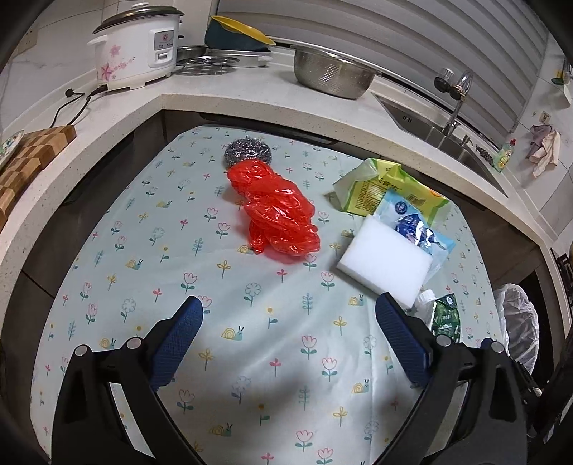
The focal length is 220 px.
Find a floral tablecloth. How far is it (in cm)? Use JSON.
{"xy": [251, 358], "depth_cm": 17.5}
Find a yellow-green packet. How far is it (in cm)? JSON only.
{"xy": [380, 182], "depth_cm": 28.4}
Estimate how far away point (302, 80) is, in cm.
50.7
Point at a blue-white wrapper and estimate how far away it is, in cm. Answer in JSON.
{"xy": [412, 222], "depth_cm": 26.3}
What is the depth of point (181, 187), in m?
0.294
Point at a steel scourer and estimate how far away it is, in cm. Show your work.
Pixel: (247, 152)
Opposite edges: (223, 154), (270, 149)
Span in the image = sqrt((270 - 223)^2 + (154 - 149)^2) = 47 px
Real span ≈ 7.4 cm
Distance from the camera = focal length * real span / span in the image = 220 * 7.4 / 47 = 34.6 cm
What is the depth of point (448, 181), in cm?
42.8
